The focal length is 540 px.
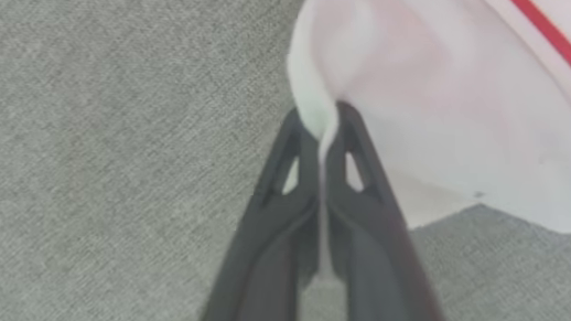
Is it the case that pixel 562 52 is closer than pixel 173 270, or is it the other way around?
pixel 562 52

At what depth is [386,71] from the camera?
124 mm

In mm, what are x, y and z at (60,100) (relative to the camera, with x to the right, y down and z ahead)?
(-73, -20, 182)

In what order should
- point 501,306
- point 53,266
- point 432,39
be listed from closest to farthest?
point 432,39
point 501,306
point 53,266

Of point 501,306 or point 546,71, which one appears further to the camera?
point 501,306

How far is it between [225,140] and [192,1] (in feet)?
0.145

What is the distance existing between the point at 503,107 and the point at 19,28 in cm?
15.4

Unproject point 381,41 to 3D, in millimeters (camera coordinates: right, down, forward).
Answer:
(22, -28, 124)

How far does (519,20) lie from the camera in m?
0.132

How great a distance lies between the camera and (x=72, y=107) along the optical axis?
182 mm

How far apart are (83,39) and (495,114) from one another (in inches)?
5.07

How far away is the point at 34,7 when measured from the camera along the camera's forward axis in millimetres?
178

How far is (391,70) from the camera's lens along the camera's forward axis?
12.5 cm

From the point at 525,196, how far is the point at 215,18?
103 mm

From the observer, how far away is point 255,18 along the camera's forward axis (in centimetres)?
16.1

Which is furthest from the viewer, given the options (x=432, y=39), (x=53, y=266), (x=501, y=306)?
(x=53, y=266)

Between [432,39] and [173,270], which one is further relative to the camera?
[173,270]

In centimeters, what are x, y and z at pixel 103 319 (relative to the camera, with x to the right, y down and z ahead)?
(-6.1, 5.2, 19.6)

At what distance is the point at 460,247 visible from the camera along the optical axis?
0.533 feet

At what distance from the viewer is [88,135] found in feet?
0.598

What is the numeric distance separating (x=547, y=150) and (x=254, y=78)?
3.40 inches

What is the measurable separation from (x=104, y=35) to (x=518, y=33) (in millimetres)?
126

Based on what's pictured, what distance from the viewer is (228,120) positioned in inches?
6.68
